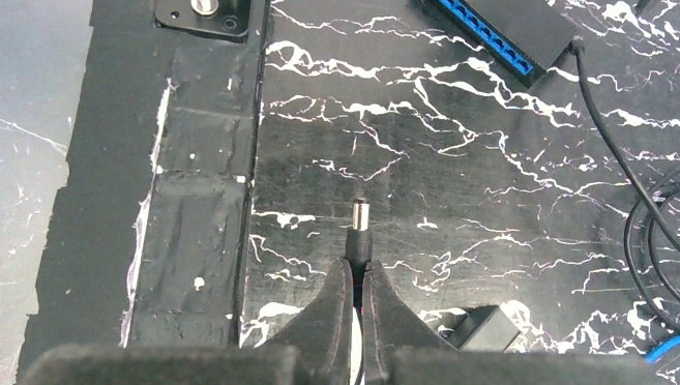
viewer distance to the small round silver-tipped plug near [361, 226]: 5.6 in
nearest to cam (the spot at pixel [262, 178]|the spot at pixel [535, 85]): the spot at pixel [262, 178]
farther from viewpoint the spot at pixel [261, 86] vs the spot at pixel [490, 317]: the spot at pixel [261, 86]
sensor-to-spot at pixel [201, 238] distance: 12.3 in
